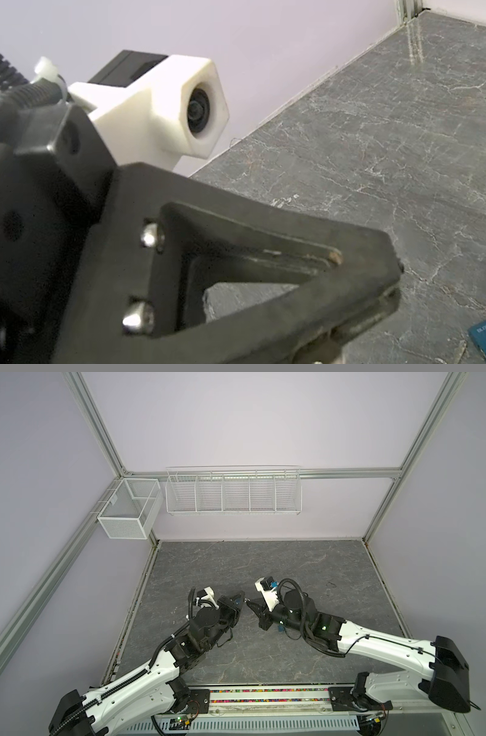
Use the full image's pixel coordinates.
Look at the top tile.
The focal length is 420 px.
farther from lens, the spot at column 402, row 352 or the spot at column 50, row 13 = spot at column 50, row 13
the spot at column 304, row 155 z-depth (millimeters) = 553
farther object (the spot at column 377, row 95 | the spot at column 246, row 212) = spot at column 377, row 95
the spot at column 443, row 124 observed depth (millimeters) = 490
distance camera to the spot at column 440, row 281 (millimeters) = 357
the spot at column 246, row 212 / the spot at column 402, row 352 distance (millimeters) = 283
